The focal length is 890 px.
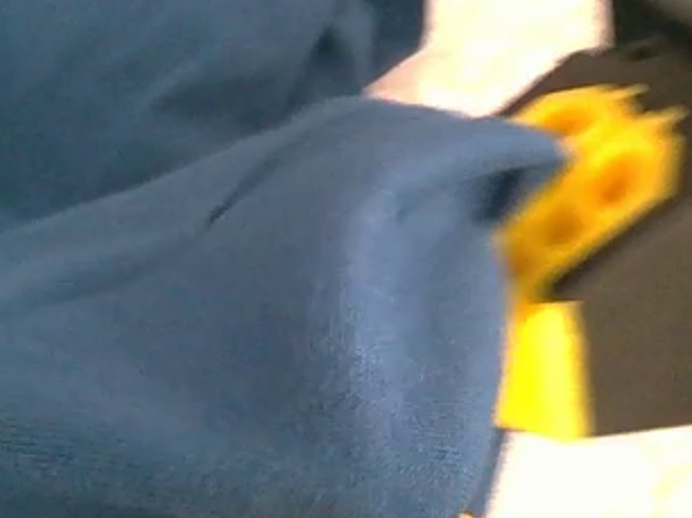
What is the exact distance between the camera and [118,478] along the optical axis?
0.328 feet

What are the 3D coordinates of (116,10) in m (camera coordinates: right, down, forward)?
(-0.079, -0.086, 0.309)

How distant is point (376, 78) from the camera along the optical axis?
1.206ft

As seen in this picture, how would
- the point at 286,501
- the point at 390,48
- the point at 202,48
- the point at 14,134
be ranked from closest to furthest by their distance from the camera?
the point at 286,501 < the point at 14,134 < the point at 202,48 < the point at 390,48

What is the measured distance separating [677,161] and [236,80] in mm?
191

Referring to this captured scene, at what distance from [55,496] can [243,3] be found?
239mm

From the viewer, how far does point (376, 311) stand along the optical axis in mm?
97

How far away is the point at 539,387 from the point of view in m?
0.148

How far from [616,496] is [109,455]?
0.973ft

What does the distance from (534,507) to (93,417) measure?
0.261 m

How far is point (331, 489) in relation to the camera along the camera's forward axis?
8.5 cm

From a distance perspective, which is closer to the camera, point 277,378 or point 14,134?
point 277,378

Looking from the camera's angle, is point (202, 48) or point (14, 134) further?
point (202, 48)

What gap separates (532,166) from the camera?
145mm

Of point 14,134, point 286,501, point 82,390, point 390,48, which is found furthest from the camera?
point 390,48

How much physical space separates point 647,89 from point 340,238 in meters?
0.083

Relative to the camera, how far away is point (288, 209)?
11.2cm

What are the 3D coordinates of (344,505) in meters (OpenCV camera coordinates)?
(0.000, 0.023, 0.083)

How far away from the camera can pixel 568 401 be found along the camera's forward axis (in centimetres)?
15.1

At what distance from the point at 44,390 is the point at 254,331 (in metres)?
0.029

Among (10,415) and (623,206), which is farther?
(623,206)

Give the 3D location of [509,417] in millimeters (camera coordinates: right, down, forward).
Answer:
(29, 28, 158)

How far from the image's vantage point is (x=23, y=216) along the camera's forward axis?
263mm
